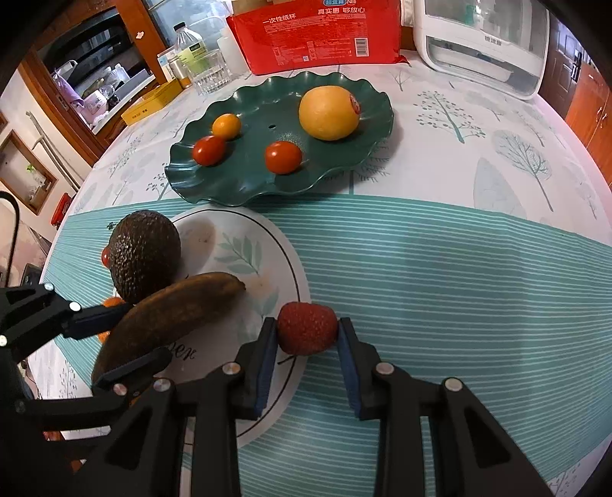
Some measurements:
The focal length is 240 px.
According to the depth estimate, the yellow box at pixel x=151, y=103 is 384 millimetres from the camera.
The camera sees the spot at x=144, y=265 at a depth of 130 millimetres.
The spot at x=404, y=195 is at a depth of 161 millimetres.
